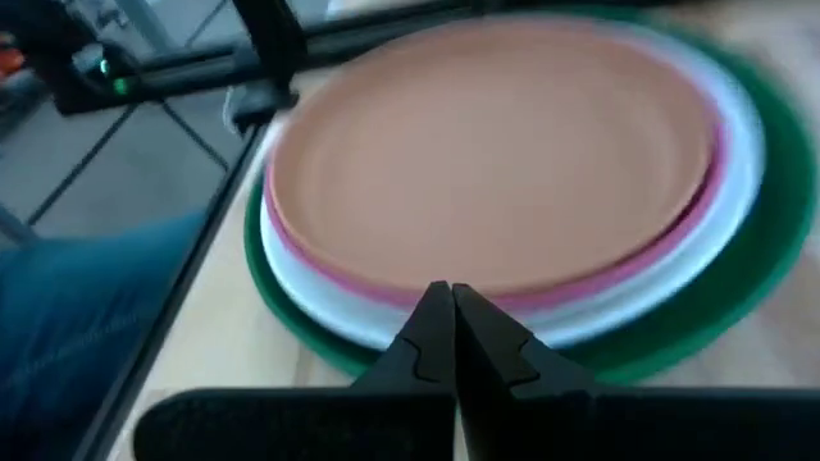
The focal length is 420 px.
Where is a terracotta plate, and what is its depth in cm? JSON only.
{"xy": [491, 161], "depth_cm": 20.4}
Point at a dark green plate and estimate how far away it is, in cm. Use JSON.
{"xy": [670, 333], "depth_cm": 13.6}
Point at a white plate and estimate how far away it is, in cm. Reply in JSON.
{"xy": [365, 320], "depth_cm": 15.6}
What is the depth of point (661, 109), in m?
0.19
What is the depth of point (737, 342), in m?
0.16
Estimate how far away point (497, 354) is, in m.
0.07
